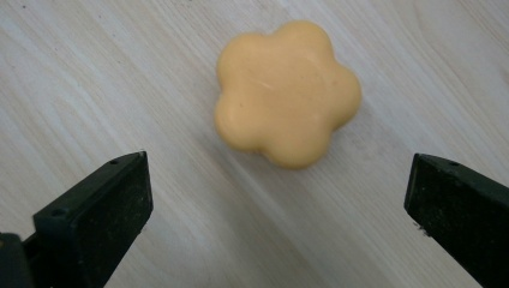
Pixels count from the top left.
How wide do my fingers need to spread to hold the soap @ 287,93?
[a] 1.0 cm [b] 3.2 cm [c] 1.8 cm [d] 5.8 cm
d
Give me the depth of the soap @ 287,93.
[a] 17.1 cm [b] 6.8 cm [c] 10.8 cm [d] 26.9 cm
c
